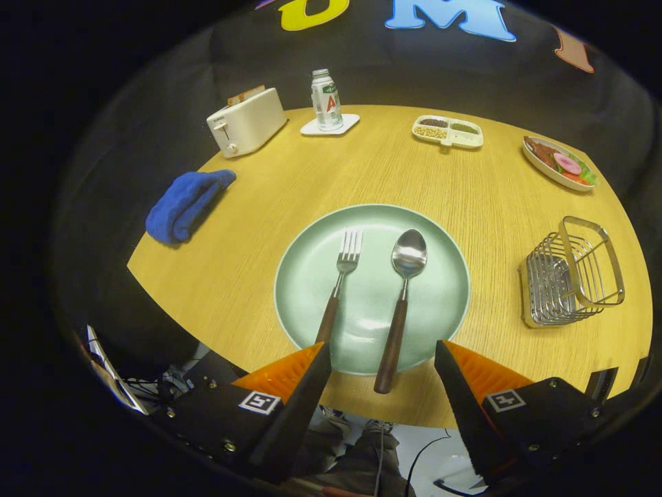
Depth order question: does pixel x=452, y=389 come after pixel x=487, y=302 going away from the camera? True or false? False
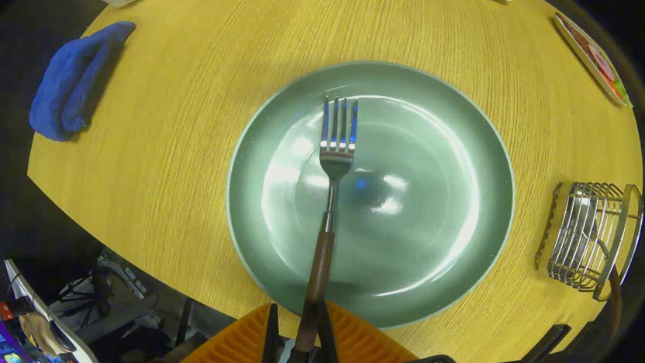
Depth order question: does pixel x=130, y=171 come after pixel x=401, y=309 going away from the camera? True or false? True
